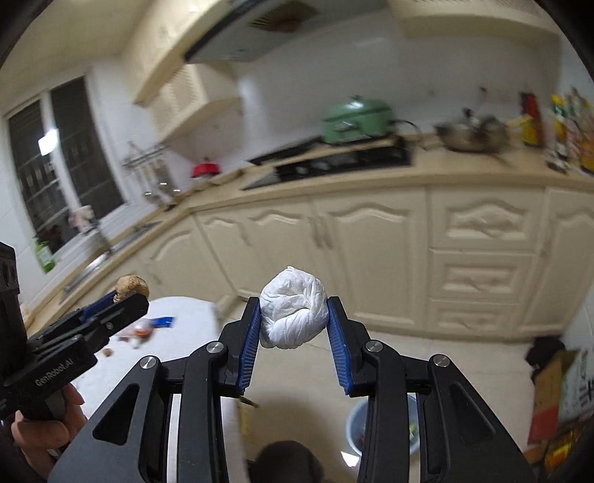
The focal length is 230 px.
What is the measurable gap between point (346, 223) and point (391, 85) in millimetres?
711

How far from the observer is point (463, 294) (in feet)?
2.046

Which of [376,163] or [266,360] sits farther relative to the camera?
[266,360]

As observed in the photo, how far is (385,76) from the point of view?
77.5cm

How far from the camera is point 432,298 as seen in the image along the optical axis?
70.9 centimetres

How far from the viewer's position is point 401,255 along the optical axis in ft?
2.266

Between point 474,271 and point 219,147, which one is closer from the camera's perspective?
point 474,271

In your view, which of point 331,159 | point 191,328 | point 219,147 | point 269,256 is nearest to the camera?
point 191,328

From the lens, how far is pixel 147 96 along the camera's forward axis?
1.228 meters

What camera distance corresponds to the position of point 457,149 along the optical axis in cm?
57.5

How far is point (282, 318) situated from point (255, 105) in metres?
1.423

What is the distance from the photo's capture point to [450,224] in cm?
54.0

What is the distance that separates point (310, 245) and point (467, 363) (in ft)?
2.820

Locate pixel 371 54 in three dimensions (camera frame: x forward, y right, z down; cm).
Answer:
(73.6, 36.6, -86.9)

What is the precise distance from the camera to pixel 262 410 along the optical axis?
81.1cm

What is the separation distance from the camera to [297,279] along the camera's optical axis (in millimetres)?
123

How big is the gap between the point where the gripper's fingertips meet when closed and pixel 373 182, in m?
0.566

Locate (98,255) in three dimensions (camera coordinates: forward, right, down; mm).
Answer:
(1102, -1261, 79)

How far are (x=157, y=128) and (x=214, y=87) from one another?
0.655m

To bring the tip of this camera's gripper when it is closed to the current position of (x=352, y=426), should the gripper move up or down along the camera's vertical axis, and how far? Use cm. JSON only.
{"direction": "down", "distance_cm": 49.9}

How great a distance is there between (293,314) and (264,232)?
2.877ft

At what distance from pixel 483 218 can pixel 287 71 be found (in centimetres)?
115.5

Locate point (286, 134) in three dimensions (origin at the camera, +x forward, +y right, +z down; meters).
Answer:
(1.224, -0.029, -0.634)

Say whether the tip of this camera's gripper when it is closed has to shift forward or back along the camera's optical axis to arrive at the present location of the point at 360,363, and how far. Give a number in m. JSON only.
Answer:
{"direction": "back", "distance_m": 0.059}

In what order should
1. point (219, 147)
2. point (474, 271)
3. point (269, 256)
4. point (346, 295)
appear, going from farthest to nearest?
point (219, 147)
point (269, 256)
point (346, 295)
point (474, 271)

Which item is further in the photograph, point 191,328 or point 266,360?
point 266,360

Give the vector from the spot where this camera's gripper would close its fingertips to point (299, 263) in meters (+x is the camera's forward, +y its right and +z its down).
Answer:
(0.851, 0.031, 0.049)
